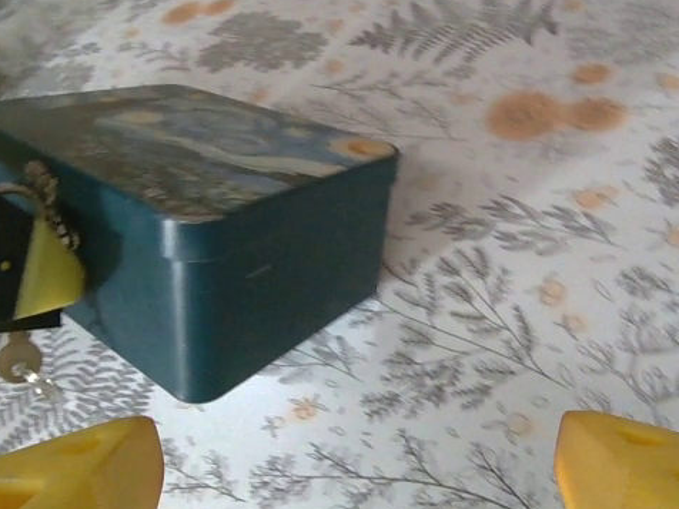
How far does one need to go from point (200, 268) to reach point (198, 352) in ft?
0.115

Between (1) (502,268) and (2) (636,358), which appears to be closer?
(2) (636,358)

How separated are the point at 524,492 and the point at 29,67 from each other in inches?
22.91

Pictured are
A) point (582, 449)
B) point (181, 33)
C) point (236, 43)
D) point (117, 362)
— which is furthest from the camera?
point (181, 33)

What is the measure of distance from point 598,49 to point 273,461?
324mm

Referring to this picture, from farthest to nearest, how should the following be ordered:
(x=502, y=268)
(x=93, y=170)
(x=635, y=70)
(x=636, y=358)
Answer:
1. (x=635, y=70)
2. (x=502, y=268)
3. (x=636, y=358)
4. (x=93, y=170)

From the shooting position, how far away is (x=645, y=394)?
230mm

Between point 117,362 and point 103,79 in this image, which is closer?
point 117,362

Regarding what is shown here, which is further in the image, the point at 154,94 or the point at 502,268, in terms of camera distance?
the point at 154,94

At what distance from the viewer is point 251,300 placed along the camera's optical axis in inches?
8.13

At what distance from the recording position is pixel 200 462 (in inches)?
10.38

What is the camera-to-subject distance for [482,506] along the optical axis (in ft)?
0.728

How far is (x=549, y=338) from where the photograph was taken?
0.836 ft

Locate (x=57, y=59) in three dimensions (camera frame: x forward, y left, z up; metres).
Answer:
(0.549, 0.281, 0.195)

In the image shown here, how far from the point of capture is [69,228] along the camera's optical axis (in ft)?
0.718

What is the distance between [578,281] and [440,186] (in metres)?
0.097

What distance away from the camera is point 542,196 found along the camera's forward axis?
0.993 ft

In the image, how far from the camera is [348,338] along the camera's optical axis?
0.282 m

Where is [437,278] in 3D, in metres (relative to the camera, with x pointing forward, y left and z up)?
(0.289, -0.051, -0.012)

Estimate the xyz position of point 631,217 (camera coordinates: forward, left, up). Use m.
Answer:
(0.280, -0.150, 0.019)

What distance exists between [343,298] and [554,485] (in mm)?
117

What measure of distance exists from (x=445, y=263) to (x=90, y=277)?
170 millimetres

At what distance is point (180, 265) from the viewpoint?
0.182 m
